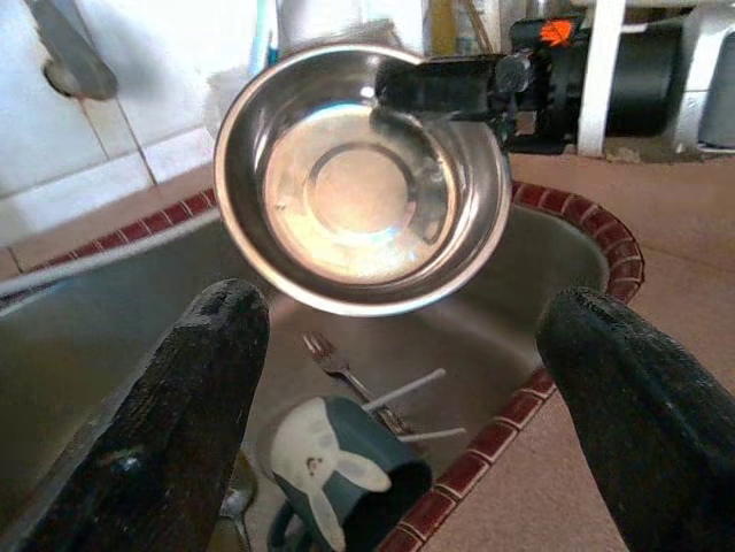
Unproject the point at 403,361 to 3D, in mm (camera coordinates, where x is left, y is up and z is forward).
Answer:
(-31, -83, 433)

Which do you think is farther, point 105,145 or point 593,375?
point 105,145

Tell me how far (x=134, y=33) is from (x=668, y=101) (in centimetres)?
40.5

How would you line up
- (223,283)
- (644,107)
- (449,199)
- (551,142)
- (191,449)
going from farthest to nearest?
(449,199) → (551,142) → (644,107) → (223,283) → (191,449)

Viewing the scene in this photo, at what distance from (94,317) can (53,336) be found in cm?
3.0

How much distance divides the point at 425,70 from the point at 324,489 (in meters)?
0.24

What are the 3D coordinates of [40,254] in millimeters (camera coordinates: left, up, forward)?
(260, 14, 364)

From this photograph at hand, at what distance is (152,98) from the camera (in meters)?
0.42

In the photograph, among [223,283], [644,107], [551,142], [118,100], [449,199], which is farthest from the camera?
[118,100]

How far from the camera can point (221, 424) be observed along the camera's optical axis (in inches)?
3.00

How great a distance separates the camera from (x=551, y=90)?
197 millimetres

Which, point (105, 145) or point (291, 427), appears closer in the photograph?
point (291, 427)

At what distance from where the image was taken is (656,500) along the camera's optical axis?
66 millimetres

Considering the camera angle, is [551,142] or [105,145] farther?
[105,145]

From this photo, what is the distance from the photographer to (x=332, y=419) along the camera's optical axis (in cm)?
30.9

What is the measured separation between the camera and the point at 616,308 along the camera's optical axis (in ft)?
0.28

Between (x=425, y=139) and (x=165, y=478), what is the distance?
8.81 inches

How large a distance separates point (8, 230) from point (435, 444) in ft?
1.27

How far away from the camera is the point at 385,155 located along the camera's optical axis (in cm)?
25.8

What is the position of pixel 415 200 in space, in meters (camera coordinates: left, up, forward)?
(-0.025, 0.040, 0.257)

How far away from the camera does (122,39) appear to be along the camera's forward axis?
388 millimetres

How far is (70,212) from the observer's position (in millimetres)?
404

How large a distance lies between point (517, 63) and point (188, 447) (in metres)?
0.19
